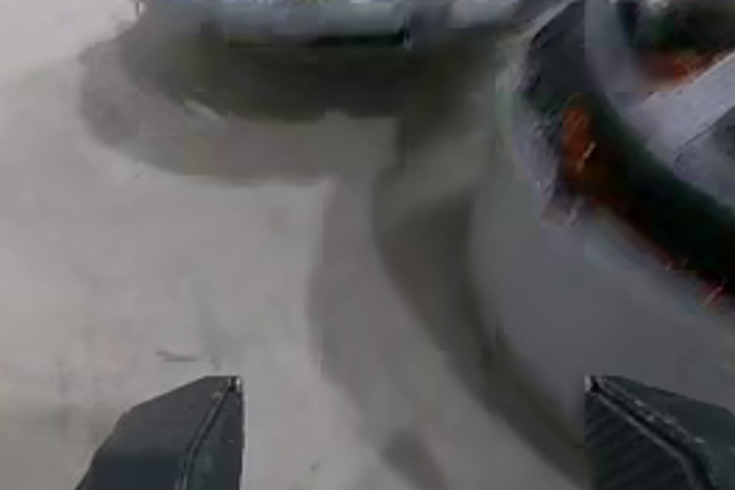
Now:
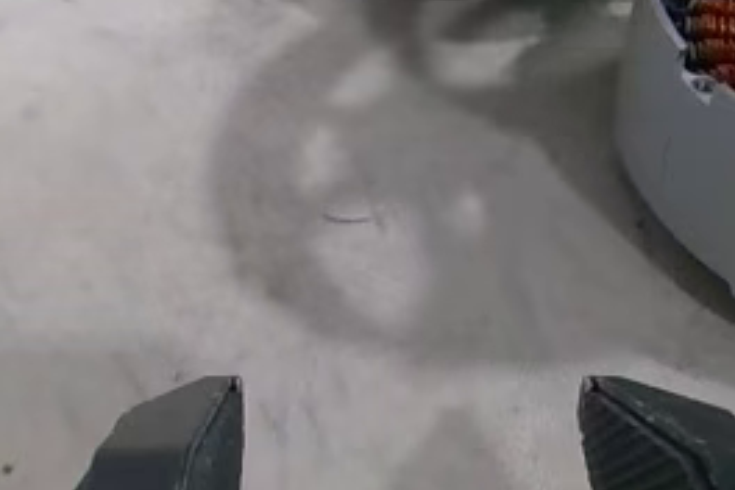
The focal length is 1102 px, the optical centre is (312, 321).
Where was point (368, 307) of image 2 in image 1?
hidden
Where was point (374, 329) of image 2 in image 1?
hidden
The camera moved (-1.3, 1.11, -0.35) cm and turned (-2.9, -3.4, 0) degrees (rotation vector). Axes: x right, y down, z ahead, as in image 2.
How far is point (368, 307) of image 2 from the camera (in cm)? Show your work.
In image 1: hidden, so can't triangulate
Estimated depth ≈ 13.4 cm
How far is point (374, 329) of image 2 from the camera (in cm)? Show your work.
In image 1: hidden, so can't triangulate
Estimated depth ≈ 13.1 cm
